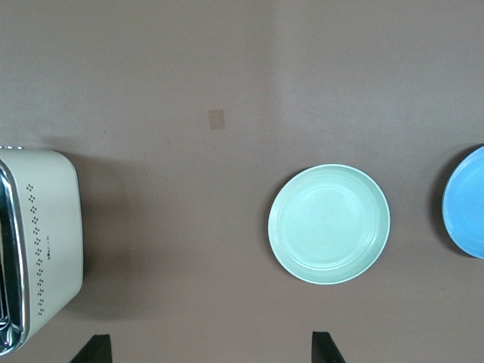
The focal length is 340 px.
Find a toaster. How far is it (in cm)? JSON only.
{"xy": [44, 236], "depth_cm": 42.3}
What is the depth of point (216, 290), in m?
0.580
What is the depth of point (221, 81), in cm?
52.3
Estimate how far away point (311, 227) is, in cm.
55.7
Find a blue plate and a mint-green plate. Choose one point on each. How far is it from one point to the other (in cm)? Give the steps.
Blue plate: pixel (483, 203), depth: about 56.0 cm
Mint-green plate: pixel (328, 223), depth: about 55.7 cm
Offset across the image: about 26.2 cm
Depth offset = 56.0 - 55.7 = 0.3 cm
Straight-line distance = sqrt(offset across the image^2 + depth offset^2) = sqrt(26.2^2 + 0.3^2) = 26.2 cm
